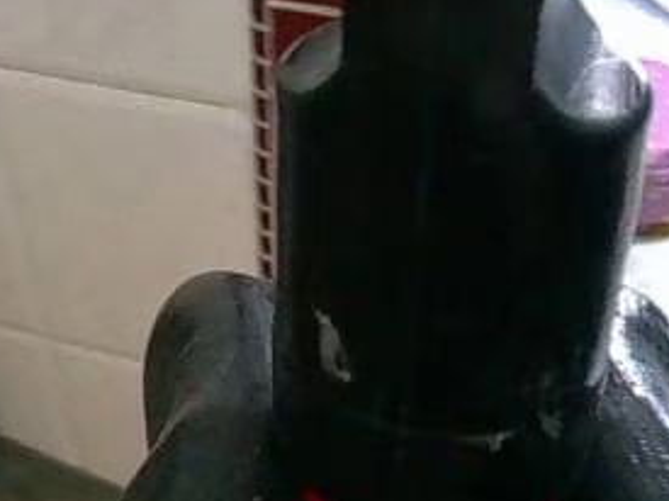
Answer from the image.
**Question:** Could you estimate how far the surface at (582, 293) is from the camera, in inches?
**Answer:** About 2.3 in.

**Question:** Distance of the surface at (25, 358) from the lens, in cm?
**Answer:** About 81.1 cm.

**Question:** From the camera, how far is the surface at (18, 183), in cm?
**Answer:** About 67.5 cm.

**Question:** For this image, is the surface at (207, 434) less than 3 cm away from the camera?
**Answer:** No.

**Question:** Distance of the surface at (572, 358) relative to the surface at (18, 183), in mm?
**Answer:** About 657 mm.

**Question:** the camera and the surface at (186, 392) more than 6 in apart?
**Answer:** No.

